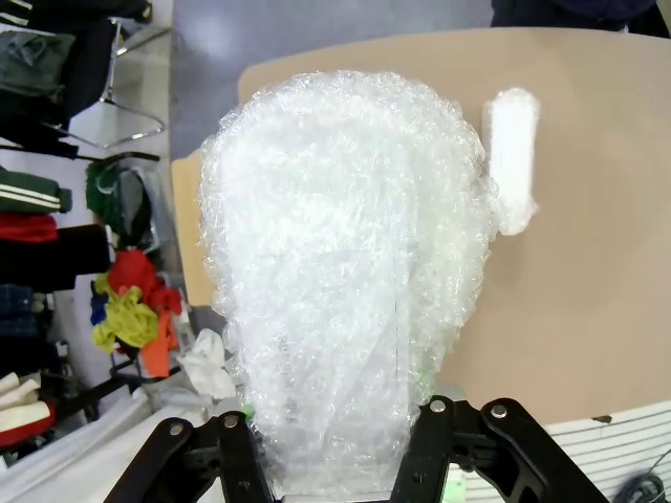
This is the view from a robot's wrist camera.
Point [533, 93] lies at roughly 45.1 cm from the camera.
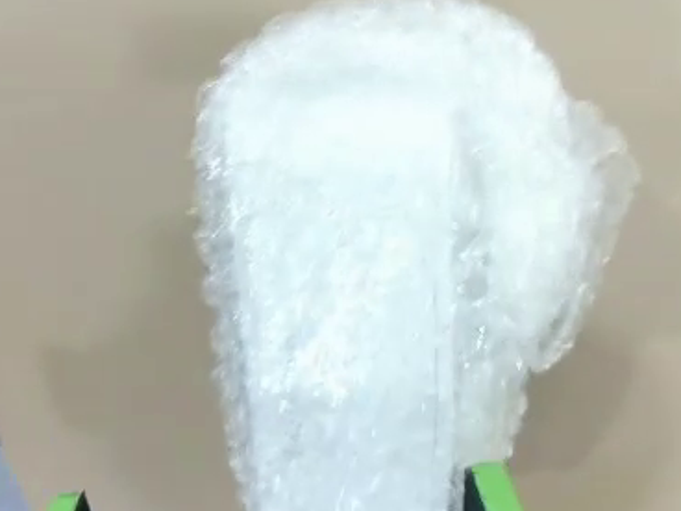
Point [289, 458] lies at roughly 13.9 cm from the camera.
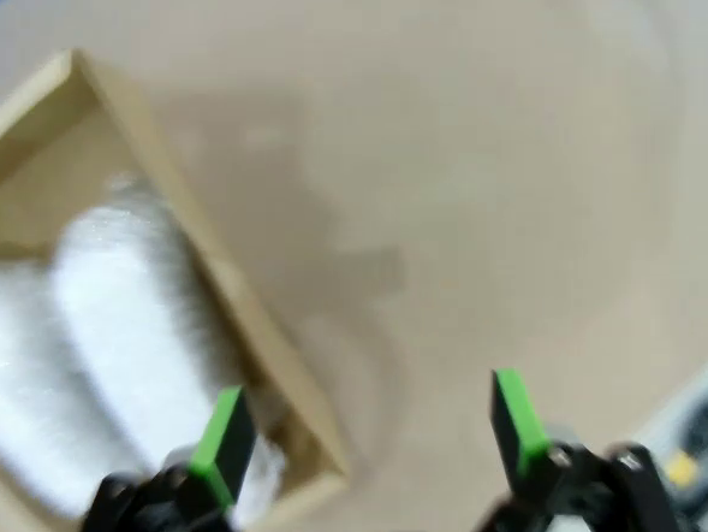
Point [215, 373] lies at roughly 19.7 cm from the camera.
